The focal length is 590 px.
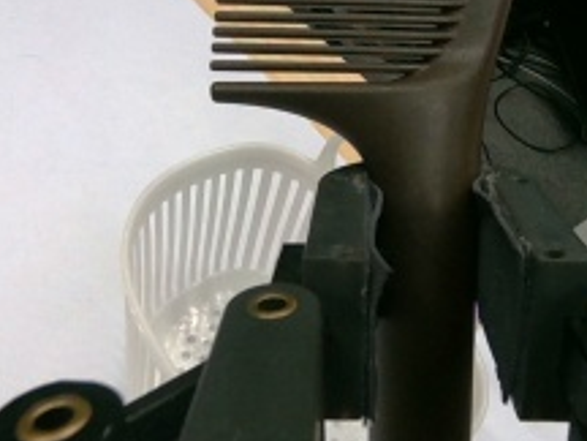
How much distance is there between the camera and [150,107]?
38.1cm

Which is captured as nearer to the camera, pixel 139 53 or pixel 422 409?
pixel 422 409

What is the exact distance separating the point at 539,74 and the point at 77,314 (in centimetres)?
172.3

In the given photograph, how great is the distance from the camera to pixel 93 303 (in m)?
0.292

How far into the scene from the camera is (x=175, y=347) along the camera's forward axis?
0.279 m

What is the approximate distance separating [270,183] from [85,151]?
0.142 metres

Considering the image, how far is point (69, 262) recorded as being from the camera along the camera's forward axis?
0.303 metres

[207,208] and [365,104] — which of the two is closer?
[365,104]

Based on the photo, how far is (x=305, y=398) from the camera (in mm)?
57

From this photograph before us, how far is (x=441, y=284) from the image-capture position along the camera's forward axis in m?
0.092

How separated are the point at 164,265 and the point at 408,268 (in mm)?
179

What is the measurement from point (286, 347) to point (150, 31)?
40.7 cm

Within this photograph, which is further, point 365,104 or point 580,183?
point 580,183

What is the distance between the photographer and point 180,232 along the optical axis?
0.250 m

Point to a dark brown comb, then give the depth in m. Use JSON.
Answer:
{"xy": [417, 58], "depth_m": 0.089}

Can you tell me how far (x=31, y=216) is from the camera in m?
0.314

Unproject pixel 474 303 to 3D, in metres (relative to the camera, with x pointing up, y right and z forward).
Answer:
(-0.014, 0.030, 0.095)

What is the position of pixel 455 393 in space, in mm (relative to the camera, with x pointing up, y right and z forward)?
(-28, 26, 96)
